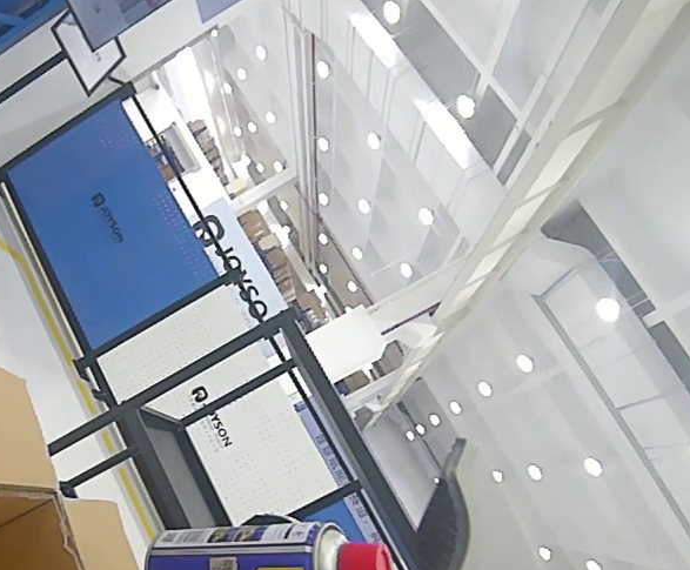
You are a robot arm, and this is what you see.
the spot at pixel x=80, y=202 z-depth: 3.44m
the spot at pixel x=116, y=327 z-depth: 3.19m
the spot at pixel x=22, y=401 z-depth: 0.47m
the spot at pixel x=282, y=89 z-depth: 5.74m
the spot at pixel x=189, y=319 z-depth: 3.25m
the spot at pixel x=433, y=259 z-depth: 6.39m
